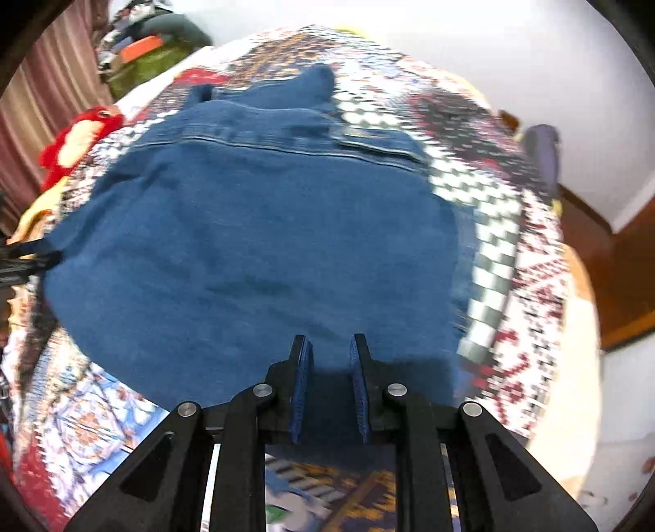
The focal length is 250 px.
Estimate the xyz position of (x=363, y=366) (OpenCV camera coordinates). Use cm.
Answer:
(1.3, 3.4, 9.0)

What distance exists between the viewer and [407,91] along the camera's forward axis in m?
0.27

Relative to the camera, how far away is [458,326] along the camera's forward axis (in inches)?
5.95

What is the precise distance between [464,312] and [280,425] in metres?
0.14

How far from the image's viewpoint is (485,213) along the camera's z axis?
0.20 m

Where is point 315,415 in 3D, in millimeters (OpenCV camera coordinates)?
(-7, 68, 110)

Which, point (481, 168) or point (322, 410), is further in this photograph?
point (481, 168)

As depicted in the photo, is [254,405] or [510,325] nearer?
[254,405]

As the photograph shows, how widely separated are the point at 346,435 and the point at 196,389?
0.09 metres

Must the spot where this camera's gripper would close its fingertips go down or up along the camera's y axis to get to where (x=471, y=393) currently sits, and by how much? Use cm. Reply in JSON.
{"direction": "down", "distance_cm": 4.2}

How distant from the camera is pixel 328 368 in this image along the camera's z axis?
0.12 meters

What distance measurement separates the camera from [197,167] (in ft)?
0.54

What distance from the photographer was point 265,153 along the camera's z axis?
0.17 meters

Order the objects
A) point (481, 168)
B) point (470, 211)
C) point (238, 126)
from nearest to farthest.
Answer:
1. point (238, 126)
2. point (470, 211)
3. point (481, 168)

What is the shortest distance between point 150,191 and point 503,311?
0.969 ft

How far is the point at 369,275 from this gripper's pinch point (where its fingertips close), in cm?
4.7

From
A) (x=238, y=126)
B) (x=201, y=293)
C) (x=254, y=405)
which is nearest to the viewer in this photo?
(x=254, y=405)

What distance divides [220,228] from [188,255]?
0.090ft

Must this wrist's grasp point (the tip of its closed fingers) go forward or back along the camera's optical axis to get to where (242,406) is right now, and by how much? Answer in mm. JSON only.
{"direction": "back", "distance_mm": 63}

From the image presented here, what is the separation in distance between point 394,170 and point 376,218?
0.04m

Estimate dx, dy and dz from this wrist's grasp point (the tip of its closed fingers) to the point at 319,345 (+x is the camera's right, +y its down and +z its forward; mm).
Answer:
(-7, 0, -2)

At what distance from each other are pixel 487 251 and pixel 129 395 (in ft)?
0.99

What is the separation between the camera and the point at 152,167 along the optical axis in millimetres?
161

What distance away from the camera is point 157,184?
0.534ft

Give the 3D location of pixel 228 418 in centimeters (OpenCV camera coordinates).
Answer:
(-3.0, 4.1, 6.1)

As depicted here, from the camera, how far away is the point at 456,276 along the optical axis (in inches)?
6.32
